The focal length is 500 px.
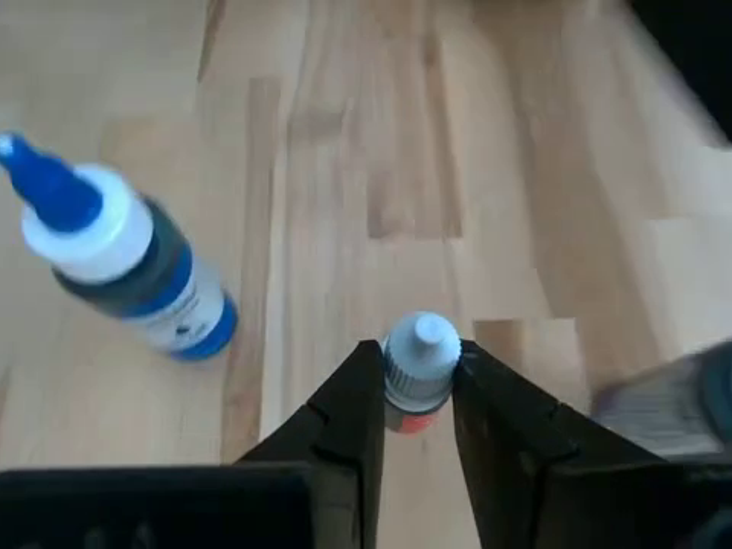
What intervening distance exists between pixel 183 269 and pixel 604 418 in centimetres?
16.1

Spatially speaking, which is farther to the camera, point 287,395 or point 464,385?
point 287,395

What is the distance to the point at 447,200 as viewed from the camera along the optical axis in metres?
0.23

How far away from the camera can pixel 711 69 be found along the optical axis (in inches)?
3.52

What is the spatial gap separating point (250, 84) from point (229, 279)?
11.1 centimetres

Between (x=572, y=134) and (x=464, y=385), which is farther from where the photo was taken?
(x=572, y=134)

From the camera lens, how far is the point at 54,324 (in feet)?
0.69

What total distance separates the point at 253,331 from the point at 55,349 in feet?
0.27

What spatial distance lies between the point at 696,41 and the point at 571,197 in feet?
0.48

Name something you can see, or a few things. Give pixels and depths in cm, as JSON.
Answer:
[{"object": "small white-capped bottle", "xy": [418, 363], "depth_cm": 9.5}]

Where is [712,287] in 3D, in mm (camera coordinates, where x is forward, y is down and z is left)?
(215, 6, -154)

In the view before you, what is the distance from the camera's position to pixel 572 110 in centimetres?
25.3

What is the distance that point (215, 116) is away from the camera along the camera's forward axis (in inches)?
9.97

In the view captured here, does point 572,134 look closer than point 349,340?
No

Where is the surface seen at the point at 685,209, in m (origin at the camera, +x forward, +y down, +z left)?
(0.230, -0.031, -0.152)

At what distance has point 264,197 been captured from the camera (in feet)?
0.77

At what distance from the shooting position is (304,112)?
254 mm

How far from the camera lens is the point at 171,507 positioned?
3.6cm
